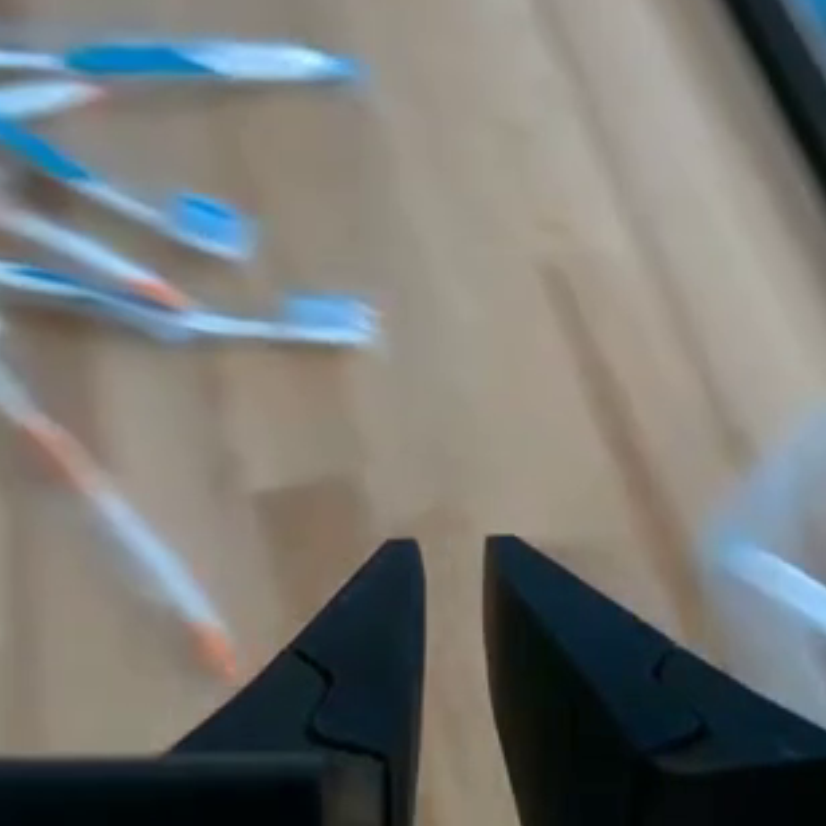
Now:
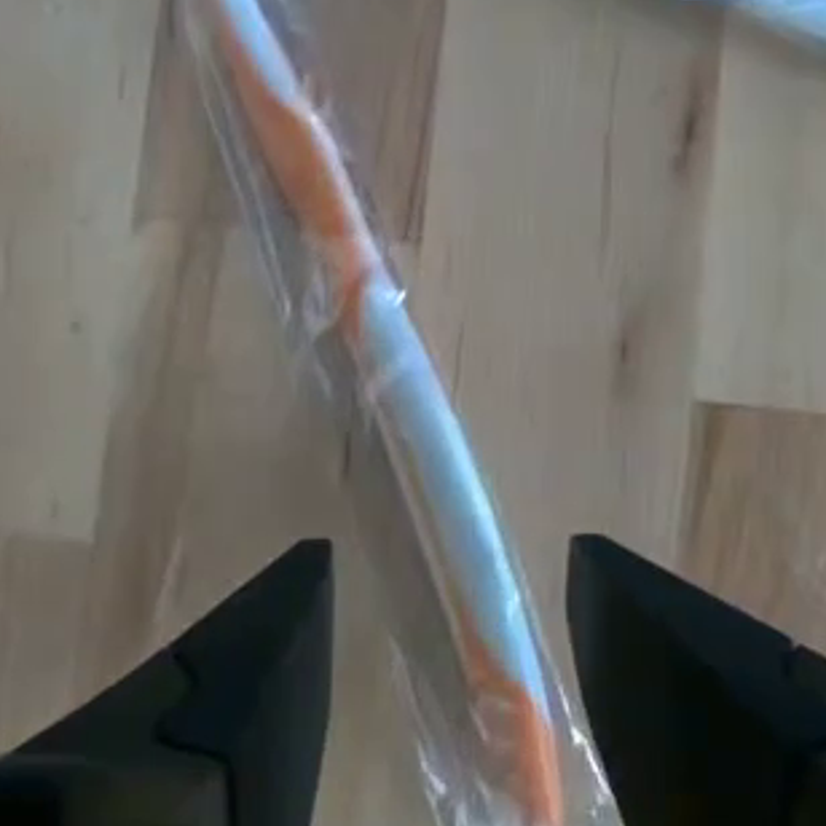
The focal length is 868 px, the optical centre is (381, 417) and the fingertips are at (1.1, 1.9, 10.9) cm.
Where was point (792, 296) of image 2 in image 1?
[280, 439]
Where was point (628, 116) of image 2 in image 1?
[185, 392]
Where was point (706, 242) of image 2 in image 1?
[236, 430]
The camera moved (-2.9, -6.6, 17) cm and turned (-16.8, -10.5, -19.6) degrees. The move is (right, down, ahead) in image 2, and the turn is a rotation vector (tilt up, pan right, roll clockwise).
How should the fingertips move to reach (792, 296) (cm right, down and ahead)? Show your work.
Same point in image 1: (280, 439)
Lens distortion: small
Without the rotation = (280, 439) rotated by (16.8, 10.5, 19.6) degrees = (480, 174)
Shift in x = 480 - 792 = -312 px
Pixels from centre = 480 - 381 = 99 px
Depth = (focal length * move right - pixels from centre * move ahead) / shift = (868 * (-2.9) - 99 * 17) / (-312) = (-2517.2 - 1683) / (-312) = -4200.2 / (-312) = 13.5 cm
Right of the camera = (x - centre x) * depth / focal length = (792 - 381) * 13.5 / 868 = 6.4 cm
Down from the camera = (y - centre y) * depth / focal length = (296 - 417) * 13.5 / 868 = -1.9 cm
Offset = (right, down, depth) - fingertips = (6.4, -1.9, 13.5) - (1.1, 1.9, 10.9) = (5.3, -3.8, 2.6) cm
Is that point where the fingertips would close? no
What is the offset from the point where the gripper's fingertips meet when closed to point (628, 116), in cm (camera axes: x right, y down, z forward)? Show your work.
Same point in image 1: (185, 392)
Lens distortion: small
Without the rotation = (185, 392) rotated by (16.8, 10.5, 19.6) degrees = (403, 94)
Shift in x = 403 - 628 = -225 px
Pixels from centre = 403 - 381 = 22 px
Depth = (focal length * move right - pixels from centre * move ahead) / shift = (868 * (-2.9) - 22 * 17) / (-225) = (-2517.2 - 374) / (-225) = -2891.2 / (-225) = 12.8 cm
Right of the camera = (x - centre x) * depth / focal length = (628 - 381) * 12.8 / 868 = 3.6 cm
Down from the camera = (y - centre y) * depth / focal length = (116 - 417) * 12.8 / 868 = -4.4 cm
Offset = (right, down, depth) - fingertips = (3.6, -4.4, 12.8) - (1.1, 1.9, 10.9) = (2.5, -6.3, 1.9) cm
Is that point where the fingertips would close? no
